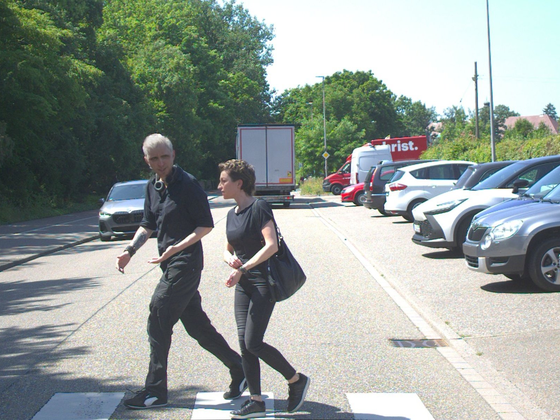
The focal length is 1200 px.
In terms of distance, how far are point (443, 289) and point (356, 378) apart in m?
6.48

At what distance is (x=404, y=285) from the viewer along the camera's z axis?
16575 mm

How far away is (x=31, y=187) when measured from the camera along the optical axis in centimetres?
4800

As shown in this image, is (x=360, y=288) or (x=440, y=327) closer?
(x=440, y=327)

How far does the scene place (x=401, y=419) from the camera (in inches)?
302

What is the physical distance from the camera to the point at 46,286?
1768 centimetres

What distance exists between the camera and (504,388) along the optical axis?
880 centimetres

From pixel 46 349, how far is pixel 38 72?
118 feet

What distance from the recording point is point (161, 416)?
25.5 ft

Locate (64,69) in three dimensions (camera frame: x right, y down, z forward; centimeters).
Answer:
(-907, -588, 5043)

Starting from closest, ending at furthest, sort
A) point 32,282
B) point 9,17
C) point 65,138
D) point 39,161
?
point 32,282
point 9,17
point 39,161
point 65,138

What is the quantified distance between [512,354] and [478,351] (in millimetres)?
442

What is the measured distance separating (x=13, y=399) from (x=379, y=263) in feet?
41.5

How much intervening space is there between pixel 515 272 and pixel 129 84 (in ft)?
187

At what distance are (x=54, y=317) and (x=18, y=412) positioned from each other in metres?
5.71

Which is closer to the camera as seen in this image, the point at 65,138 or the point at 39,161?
the point at 39,161

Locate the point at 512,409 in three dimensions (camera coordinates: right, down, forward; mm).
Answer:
(1560, 1327, 8059)

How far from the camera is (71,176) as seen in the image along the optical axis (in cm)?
5538

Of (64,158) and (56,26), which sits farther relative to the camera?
(64,158)

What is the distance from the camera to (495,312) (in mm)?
12983

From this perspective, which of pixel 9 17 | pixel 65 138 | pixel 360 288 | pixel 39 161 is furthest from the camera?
pixel 65 138

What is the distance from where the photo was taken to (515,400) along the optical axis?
328 inches

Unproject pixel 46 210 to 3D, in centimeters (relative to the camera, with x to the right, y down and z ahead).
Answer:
(-933, 1, 4774)
